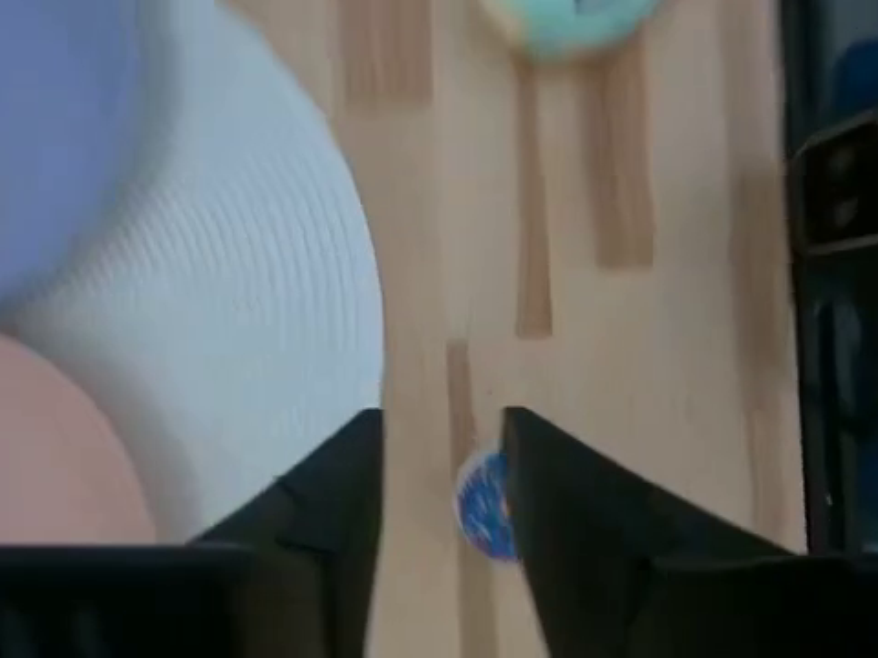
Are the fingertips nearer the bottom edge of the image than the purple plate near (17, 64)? yes
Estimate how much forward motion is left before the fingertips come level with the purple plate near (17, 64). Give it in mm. 177
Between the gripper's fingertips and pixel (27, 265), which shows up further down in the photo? the gripper's fingertips
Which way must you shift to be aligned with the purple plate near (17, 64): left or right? left
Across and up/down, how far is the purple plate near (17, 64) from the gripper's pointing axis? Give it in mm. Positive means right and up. -171, 79
